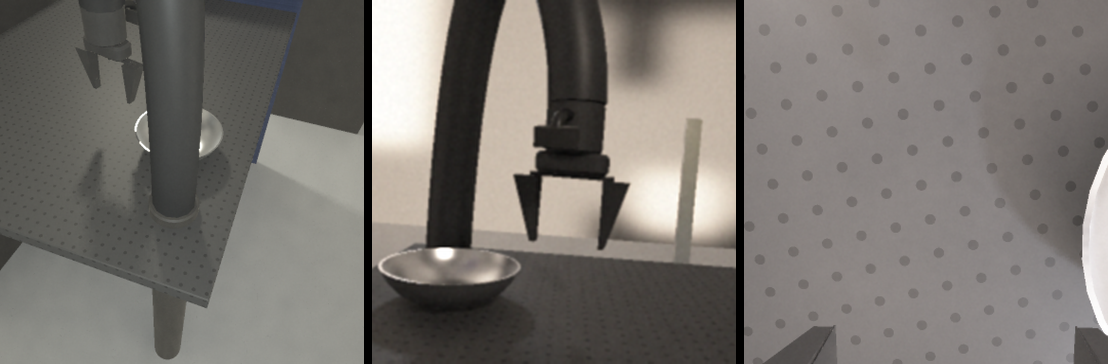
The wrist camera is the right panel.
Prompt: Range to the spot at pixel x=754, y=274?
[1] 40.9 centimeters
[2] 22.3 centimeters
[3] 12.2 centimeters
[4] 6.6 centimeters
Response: 2

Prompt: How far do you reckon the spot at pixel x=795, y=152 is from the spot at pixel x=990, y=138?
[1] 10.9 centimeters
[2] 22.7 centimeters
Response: 1

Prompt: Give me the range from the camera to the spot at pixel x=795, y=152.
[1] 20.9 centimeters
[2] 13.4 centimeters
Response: 1

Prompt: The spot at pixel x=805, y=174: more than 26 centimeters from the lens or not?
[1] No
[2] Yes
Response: 1

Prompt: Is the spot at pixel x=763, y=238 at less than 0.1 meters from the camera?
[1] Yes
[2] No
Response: 2

